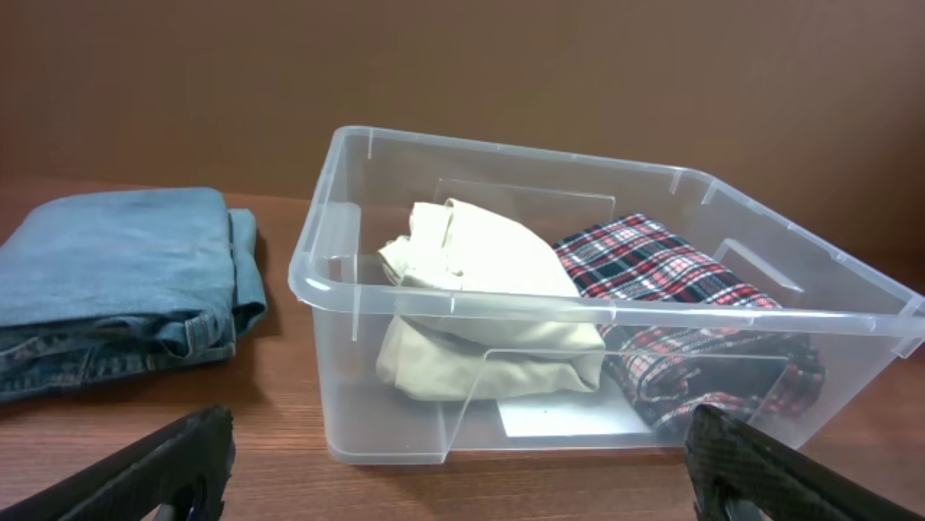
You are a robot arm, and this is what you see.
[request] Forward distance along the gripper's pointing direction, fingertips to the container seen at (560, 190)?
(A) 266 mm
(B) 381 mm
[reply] B
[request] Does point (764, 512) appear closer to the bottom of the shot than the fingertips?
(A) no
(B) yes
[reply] B
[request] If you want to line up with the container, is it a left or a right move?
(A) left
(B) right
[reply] B
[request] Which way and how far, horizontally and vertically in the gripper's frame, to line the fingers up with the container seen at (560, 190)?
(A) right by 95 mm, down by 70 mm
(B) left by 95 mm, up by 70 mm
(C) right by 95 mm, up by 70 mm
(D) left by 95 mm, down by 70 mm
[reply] A
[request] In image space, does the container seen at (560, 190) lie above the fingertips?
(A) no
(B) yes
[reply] B
